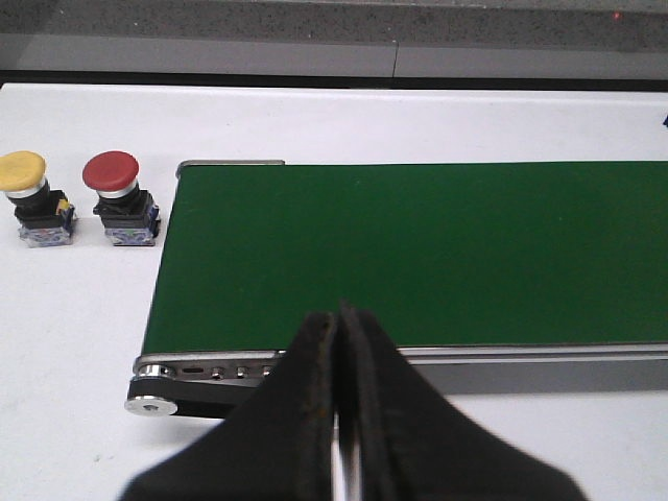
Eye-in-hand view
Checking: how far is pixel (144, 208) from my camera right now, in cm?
about 39.7 cm

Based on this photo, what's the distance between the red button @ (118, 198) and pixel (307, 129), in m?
about 0.205 m

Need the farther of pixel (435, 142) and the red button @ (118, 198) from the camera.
pixel (435, 142)

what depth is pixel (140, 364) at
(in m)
about 0.283 m

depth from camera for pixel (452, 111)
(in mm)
about 536 mm

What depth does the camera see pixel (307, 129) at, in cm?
about 51.3 cm

